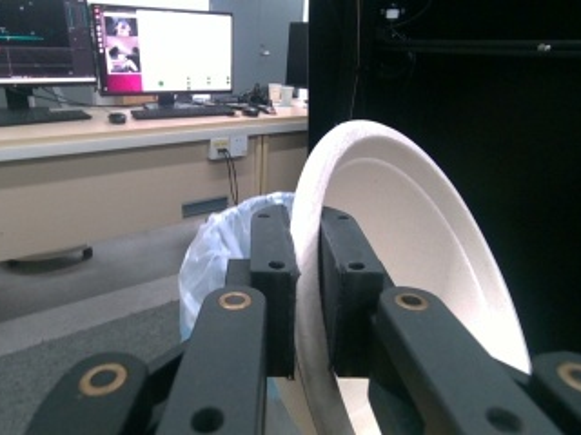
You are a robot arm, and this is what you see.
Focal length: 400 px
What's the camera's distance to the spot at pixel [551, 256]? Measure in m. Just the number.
1.162

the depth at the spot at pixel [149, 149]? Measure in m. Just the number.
1.459

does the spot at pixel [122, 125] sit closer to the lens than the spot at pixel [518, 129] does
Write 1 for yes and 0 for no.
0

